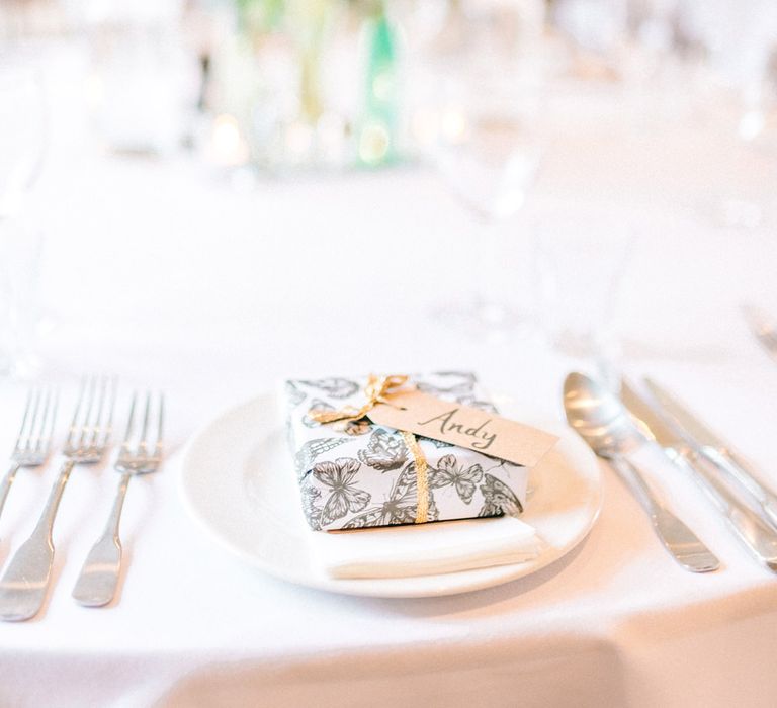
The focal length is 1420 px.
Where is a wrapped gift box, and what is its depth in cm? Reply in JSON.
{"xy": [386, 463], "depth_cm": 66.1}
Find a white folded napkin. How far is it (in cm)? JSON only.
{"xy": [425, 548], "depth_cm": 64.3}
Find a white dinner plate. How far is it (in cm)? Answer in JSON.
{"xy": [280, 532], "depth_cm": 66.2}
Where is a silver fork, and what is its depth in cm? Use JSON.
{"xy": [109, 540], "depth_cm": 66.9}
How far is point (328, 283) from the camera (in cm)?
104.8
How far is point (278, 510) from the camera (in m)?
0.680
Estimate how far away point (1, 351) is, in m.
0.867
